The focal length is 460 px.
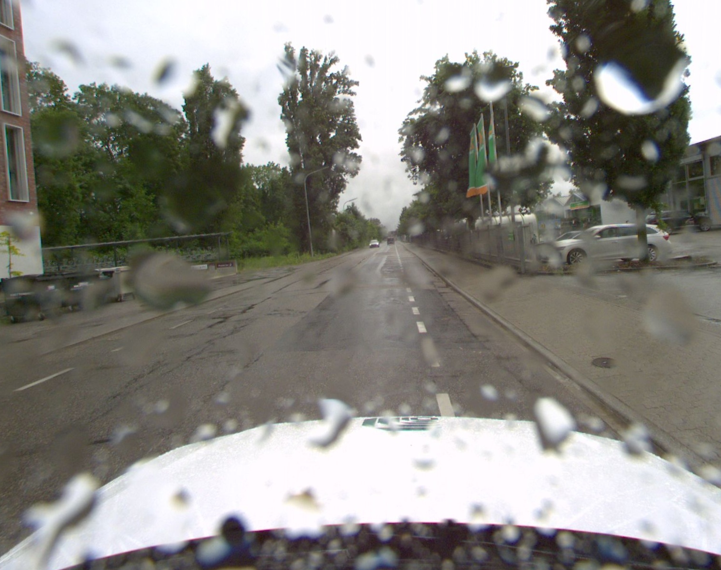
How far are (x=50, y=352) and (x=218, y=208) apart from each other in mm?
56892

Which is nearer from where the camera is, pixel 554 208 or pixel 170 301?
pixel 170 301

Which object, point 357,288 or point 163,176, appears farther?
point 163,176

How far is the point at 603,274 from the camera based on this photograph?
43.8 ft

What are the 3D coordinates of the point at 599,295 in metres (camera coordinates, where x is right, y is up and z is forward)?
(4.95, -0.21, 9.26)

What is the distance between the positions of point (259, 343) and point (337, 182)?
187ft

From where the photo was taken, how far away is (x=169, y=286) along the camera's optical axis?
2609 centimetres

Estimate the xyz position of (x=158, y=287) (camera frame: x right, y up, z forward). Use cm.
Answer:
(-1077, -4, 2611)

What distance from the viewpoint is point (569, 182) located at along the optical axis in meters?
15.6

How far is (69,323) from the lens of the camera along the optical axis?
43.4 ft

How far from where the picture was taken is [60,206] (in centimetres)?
4255

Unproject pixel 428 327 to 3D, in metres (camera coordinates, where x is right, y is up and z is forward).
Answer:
(1.20, -0.71, 7.97)

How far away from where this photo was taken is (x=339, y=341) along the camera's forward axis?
23.8 ft

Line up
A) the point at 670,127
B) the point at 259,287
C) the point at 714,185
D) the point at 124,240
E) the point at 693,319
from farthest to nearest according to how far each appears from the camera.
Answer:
the point at 124,240 > the point at 714,185 > the point at 259,287 > the point at 670,127 > the point at 693,319

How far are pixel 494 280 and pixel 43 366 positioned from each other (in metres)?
11.6

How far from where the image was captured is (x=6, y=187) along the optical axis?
18.3 m

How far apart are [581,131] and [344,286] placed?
32.2 feet

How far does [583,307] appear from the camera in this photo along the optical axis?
324 inches

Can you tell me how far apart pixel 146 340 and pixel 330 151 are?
5204cm

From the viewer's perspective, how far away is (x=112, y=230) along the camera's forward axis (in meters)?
51.5

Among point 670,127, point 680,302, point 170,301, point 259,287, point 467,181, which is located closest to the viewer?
point 680,302

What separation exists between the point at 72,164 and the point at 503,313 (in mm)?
43223

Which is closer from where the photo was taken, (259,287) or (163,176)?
(259,287)
